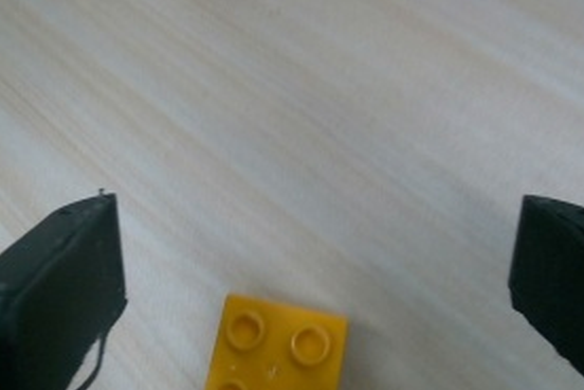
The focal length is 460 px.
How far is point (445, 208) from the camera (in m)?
0.136
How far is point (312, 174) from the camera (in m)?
0.145
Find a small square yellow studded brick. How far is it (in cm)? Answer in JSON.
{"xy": [276, 376], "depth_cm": 11.0}
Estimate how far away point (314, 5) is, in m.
0.165
